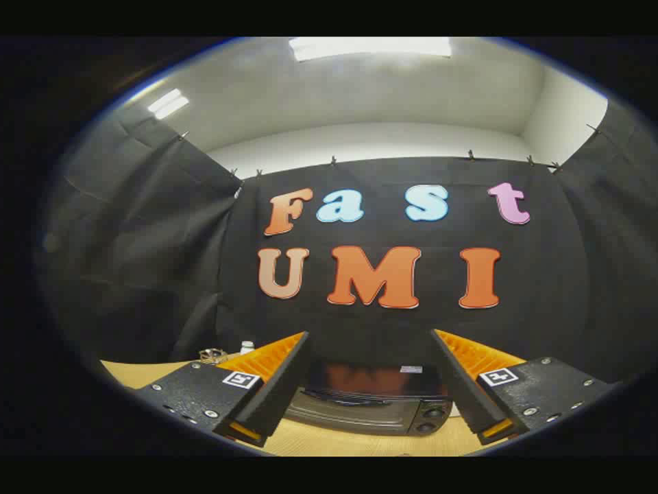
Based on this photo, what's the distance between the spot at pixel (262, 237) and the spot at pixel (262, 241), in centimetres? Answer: ~3.2 centimeters
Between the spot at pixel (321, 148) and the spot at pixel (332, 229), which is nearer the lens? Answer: The spot at pixel (332, 229)
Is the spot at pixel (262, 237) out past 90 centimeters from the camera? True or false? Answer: True
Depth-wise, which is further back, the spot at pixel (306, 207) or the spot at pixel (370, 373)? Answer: The spot at pixel (306, 207)
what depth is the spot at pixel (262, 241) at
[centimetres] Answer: ~114.9 centimeters
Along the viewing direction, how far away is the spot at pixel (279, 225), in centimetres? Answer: ~114.2 centimeters
